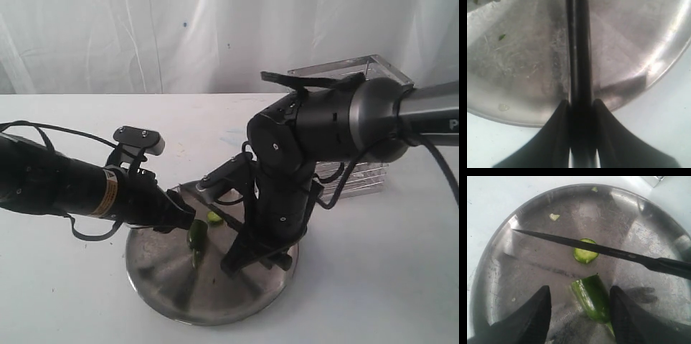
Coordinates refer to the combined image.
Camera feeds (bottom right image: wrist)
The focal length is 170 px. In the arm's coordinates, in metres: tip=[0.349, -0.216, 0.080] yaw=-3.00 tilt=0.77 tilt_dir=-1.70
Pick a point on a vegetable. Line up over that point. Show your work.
Vegetable: pixel (593, 296)
Spot straight below the gripper: (565, 304)
Error right in the picture ≈ 0.019 m
Error up in the picture ≈ 0.005 m
Picture right, in the arm's axes = (cos(yaw), sin(yaw)) = (cos(-3.00), sin(-3.00)) = (-0.990, -0.141)
Picture up, in the arm's axes = (-sin(yaw), cos(yaw)) = (0.141, -0.990)
Move = error right · picture right + error up · picture up = 0.019 · (-0.990, -0.141) + 0.005 · (0.141, -0.990) = (-0.018, -0.008) m
New position = tip + move = (0.349, -0.216) + (-0.018, -0.008) = (0.331, -0.224) m
Distance to move = √((-0.018)² + (-0.008)²) = 0.01970 m
Lined up before the move (within 0.02 m)? 0.01970 < 0.02, so yes
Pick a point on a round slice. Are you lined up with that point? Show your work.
Round slice: pixel (585, 251)
Spot straight below the gripper: (565, 304)
Error right in the picture ≈ 0.018 m
Error up in the picture ≈ 0.054 m
Picture right, in the arm's axes = (cos(yaw), sin(yaw)) = (cos(-3.00), sin(-3.00)) = (-0.990, -0.141)
Picture up, in the arm's axes = (-sin(yaw), cos(yaw)) = (0.141, -0.990)
Move = error right · picture right + error up · picture up = 0.018 · (-0.990, -0.141) + 0.054 · (0.141, -0.990) = (-0.010, -0.056) m
New position = tip + move = (0.349, -0.216) + (-0.010, -0.056) = (0.339, -0.272) m
Distance to move = √((-0.010)² + (-0.056)²) = 0.057 m
Lined up (within 0.02 m)? 0.057 ≥ 0.02, so no
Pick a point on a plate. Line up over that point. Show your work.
Plate: pixel (502, 267)
Spot straight below the gripper: (565, 304)
Error right in the picture ≈ -0.064 m
Error up in the picture ≈ 0.034 m
Picture right, in the arm's axes = (cos(yaw), sin(yaw)) = (cos(-3.00), sin(-3.00)) = (-0.990, -0.141)
Picture up, in the arm's axes = (-sin(yaw), cos(yaw)) = (0.141, -0.990)
Move = error right · picture right + error up · picture up = -0.064 · (-0.990, -0.141) + 0.034 · (0.141, -0.990) = (0.068, -0.025) m
New position = tip + move = (0.349, -0.216) + (0.068, -0.025) = (0.417, -0.241) m
Distance to move = √(0.068² + (-0.025)²) = 0.072 m
Lined up before the move (within 0.02 m)? 0.072 ≥ 0.02, so no
